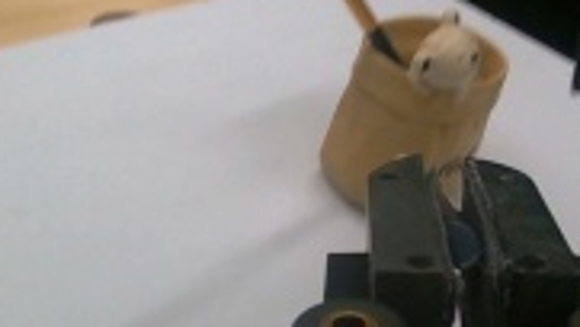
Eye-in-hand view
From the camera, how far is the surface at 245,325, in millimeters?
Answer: 281 millimeters.
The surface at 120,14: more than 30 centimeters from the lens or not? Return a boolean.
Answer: True
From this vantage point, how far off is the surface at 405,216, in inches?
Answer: 3.7 inches.
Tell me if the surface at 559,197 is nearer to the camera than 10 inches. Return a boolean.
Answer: False
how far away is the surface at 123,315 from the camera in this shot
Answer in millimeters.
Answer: 276 millimeters.
